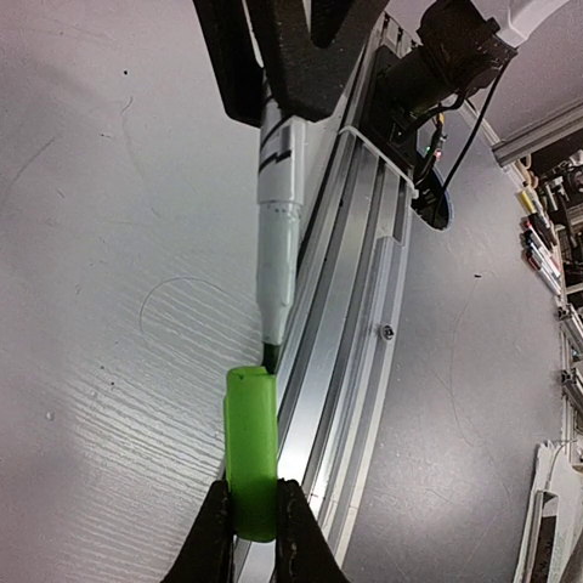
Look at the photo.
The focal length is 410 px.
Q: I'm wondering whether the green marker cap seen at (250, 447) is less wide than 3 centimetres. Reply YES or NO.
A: YES
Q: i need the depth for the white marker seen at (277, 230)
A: roughly 8 centimetres
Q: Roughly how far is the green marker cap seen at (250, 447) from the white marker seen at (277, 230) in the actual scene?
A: roughly 5 centimetres
